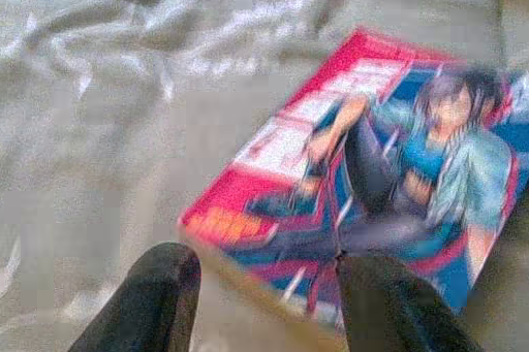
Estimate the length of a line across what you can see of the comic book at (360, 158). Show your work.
Actual span ≈ 12.0 cm
Edge pixels: (274, 114), (499, 231)
Apparent span = √((499 − 274)² + (231 − 114)²) = 254 px
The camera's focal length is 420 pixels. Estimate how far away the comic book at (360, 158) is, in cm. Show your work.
Distance = focal length × actual span ÷ apparent span = 420 × 12.0 ÷ 254 = 19.8 cm
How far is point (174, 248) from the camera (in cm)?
9.3
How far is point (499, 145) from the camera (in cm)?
19.7
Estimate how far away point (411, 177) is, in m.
0.195
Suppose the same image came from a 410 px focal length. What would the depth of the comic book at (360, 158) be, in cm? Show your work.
Distance = focal length × actual span ÷ apparent span = 410 × 12.0 ÷ 254 = 19.4 cm
